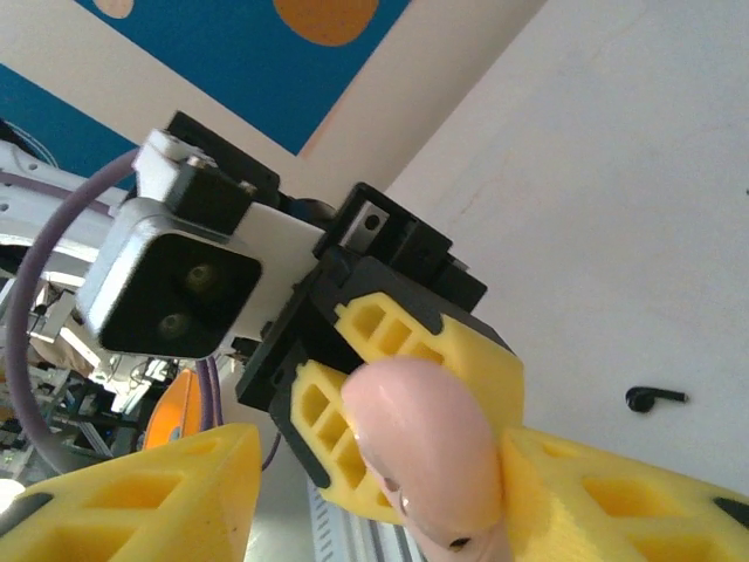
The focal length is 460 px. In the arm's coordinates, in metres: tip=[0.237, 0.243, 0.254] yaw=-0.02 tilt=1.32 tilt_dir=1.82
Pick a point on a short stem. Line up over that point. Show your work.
Short stem: at (665, 395)
Going straight down, the gripper lands at: (378, 446)
Offset right in the image ≈ 0.003 m
Offset up in the image ≈ 0.099 m
Image right, in the arm's axes = (cos(yaw), sin(yaw)) = (cos(-0.02), sin(-0.02)) = (1.000, -0.020)
Image up, in the arm's axes = (-sin(yaw), cos(yaw)) = (0.020, 1.000)
Move = offset right * image right + offset up * image up = 0.003 * (1.000, -0.020) + 0.099 * (0.020, 1.000) = (0.005, 0.099) m
New position = tip + move = (0.237, 0.243) + (0.005, 0.099) = (0.242, 0.342) m
Length of the move = sqrt(0.005^2 + 0.099^2) = 0.099 m
Lined up before the move (within 0.02 m)? 0.099 >= 0.02, so no
